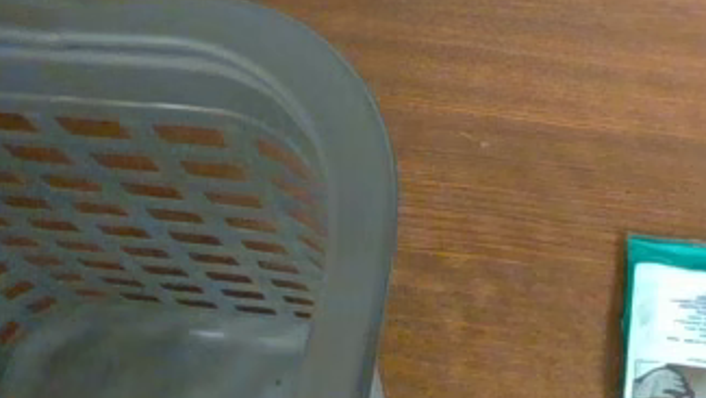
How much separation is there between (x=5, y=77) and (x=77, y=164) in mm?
55

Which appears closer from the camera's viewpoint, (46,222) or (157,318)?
(46,222)

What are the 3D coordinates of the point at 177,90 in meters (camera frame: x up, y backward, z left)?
(0.031, -0.218, 0.050)

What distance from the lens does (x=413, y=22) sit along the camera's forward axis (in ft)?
1.798

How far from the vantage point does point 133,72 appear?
0.711 ft

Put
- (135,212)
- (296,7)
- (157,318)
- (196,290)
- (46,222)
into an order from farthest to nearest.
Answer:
(296,7), (157,318), (196,290), (46,222), (135,212)

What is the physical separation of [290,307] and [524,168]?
0.184 meters

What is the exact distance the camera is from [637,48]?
49.9cm

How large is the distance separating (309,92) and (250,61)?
2.0 centimetres

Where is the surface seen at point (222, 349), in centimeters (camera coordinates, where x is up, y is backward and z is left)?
(-9.6, -46.7, 8.1)

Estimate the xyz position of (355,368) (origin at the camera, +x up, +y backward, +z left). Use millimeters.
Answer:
(-36, -151, -1)

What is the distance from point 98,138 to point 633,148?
34.9 cm

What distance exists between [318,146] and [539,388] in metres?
0.298

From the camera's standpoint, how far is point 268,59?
19.1cm

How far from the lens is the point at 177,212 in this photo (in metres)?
0.326

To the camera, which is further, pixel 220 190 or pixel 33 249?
pixel 33 249

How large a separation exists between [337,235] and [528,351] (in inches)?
11.74

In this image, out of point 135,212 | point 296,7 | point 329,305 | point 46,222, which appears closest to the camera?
point 329,305

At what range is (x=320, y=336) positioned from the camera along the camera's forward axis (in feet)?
0.514

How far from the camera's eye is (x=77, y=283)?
0.461 metres

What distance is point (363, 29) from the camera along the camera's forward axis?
55.4 centimetres

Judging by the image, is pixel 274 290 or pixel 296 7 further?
pixel 296 7

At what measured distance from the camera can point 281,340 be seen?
459mm
